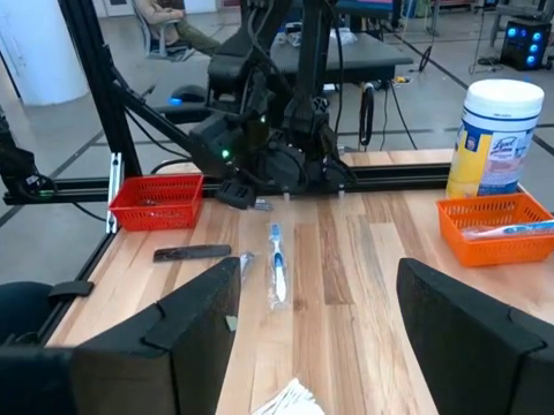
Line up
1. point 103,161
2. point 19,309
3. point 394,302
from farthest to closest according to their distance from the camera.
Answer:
point 103,161
point 19,309
point 394,302

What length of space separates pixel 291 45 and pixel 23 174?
891 millimetres

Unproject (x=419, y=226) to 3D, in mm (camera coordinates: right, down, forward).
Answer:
(244, 33, 637)

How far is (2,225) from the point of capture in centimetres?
223.1

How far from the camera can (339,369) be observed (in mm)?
427

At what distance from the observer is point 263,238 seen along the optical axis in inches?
25.23

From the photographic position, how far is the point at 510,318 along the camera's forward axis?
68 mm

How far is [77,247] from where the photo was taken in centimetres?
201.3

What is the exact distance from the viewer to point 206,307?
0.074 meters

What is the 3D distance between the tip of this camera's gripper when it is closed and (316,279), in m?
0.452

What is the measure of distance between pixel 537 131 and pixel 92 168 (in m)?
3.393

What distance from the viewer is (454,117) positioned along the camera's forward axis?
3250 millimetres

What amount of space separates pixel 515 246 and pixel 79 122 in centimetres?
386.1

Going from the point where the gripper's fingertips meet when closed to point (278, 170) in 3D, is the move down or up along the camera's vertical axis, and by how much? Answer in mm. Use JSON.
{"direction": "up", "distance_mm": 78}

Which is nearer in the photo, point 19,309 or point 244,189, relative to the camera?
point 244,189

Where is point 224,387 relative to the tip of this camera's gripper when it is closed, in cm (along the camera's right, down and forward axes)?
(-7.1, 18.3, 30.9)

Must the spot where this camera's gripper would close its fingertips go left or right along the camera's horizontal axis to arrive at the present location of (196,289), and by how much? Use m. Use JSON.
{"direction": "left", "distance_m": 0.030}

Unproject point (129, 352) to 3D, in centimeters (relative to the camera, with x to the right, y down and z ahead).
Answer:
(-2.2, 2.2, 5.7)

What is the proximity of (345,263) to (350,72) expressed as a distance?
68.0 cm

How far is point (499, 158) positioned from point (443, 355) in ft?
1.949

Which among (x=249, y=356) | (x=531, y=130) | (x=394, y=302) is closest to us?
(x=249, y=356)

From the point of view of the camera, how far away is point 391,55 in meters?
1.072

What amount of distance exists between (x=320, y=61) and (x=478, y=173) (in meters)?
0.316

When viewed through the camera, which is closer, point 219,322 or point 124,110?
point 219,322

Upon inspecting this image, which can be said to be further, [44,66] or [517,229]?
[44,66]

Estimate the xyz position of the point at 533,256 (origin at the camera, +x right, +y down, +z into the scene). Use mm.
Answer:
(373, 71, 534)

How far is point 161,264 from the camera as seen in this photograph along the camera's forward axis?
60.1 centimetres
